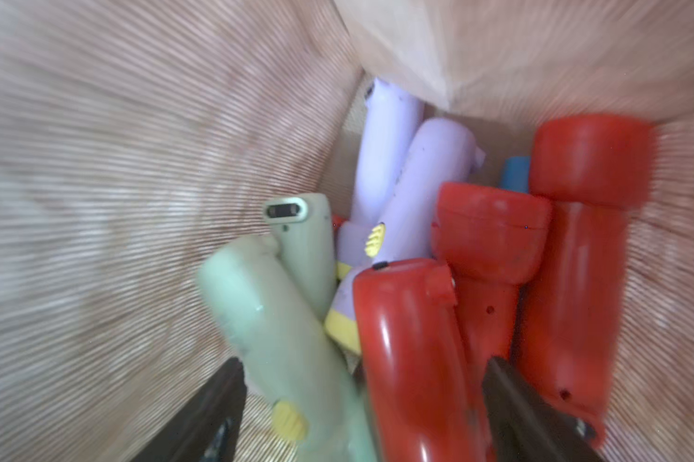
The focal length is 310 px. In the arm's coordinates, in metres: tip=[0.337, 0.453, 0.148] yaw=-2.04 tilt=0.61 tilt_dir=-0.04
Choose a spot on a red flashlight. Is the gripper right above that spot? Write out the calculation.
Red flashlight: pixel (411, 353)
Going straight down, the gripper lands at: (376, 361)
Offset right in the image ≈ 0.012 m
Offset up in the image ≈ 0.004 m
Image right, in the arm's axes = (cos(yaw), sin(yaw)) = (cos(-2.04), sin(-2.04)) = (-0.452, -0.892)
Image up, in the arm's axes = (-sin(yaw), cos(yaw)) = (0.892, -0.452)
Move = offset right × image right + offset up × image up = 0.012 × (-0.452, -0.892) + 0.004 × (0.892, -0.452) = (-0.002, -0.013) m
Goal = tip + move = (0.337, 0.453) + (-0.002, -0.013) = (0.335, 0.440) m
Length of the move = √((-0.002)² + (-0.013)²) = 0.013 m
Lined up (within 0.02 m)? 0.013 < 0.02, so yes
